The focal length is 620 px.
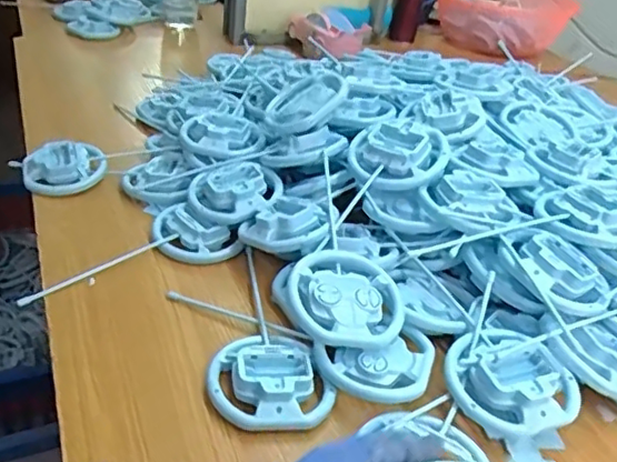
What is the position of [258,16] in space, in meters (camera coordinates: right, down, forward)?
(-0.121, -0.512, 1.483)

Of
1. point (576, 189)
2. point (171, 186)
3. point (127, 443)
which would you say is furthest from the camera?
point (171, 186)

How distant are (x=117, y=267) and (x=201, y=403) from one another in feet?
0.656

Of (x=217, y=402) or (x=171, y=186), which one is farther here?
(x=171, y=186)

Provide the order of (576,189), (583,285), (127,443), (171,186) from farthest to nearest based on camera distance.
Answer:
1. (171,186)
2. (576,189)
3. (583,285)
4. (127,443)

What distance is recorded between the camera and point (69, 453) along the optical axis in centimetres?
44.0

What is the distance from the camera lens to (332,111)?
2.485 feet

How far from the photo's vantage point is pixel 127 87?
68.47 inches

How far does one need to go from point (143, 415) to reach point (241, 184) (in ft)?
0.972

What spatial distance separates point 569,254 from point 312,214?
0.248m

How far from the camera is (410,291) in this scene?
61.9cm

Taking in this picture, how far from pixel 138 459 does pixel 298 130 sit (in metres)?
0.432

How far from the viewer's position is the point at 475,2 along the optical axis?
1.696 m

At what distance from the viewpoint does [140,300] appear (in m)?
0.598

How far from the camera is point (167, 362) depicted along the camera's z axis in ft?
1.766

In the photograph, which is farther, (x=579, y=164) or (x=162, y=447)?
(x=579, y=164)

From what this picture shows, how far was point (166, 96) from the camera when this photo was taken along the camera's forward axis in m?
0.978

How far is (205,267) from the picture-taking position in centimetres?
66.6

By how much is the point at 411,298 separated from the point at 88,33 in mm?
1099

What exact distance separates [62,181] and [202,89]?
0.278 m

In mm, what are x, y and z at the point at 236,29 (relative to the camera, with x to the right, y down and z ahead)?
(-163, -452, 1392)

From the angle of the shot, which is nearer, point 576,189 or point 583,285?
point 583,285

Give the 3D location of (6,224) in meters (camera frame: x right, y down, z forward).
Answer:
(-0.731, -0.015, 1.450)
